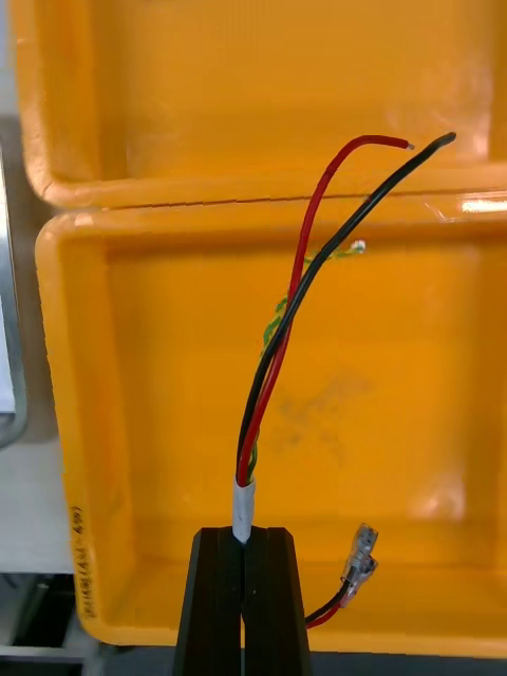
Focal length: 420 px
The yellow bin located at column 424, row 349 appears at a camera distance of 12.3 inches.
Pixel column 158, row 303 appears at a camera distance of 12.6 inches.
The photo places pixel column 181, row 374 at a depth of 12.9 inches.
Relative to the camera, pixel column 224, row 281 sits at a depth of 12.4 inches.
